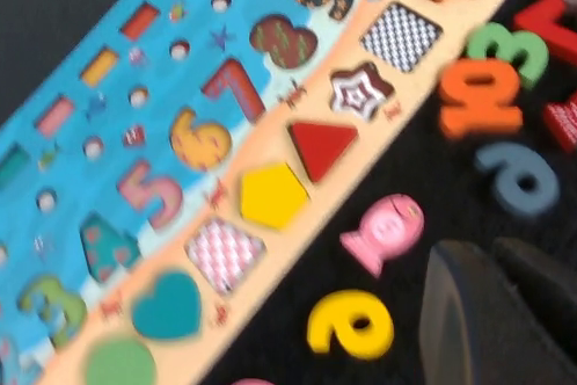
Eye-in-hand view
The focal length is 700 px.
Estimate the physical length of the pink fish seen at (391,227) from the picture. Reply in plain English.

Around 41 millimeters long.

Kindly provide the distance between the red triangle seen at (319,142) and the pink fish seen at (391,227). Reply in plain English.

57 millimeters

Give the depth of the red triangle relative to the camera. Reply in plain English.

About 372 millimeters from the camera.

